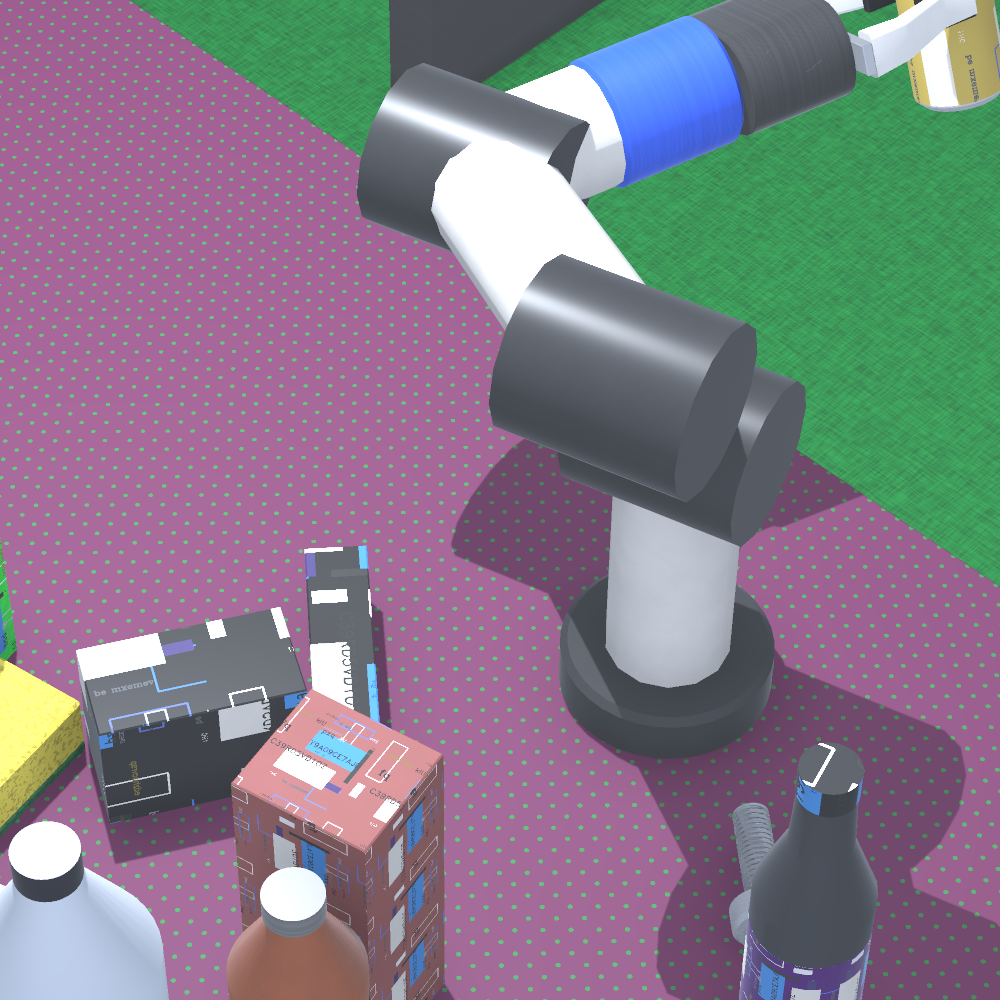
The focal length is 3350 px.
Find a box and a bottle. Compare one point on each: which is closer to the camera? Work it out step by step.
Box: pixel (185, 709), depth ≈ 174.3 cm
Bottle: pixel (813, 891), depth ≈ 156.3 cm
Comparison: 156.3 < 174.3
Answer: bottle
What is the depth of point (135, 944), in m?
1.434
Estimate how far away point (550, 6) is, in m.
3.578
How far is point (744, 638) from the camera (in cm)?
183.4
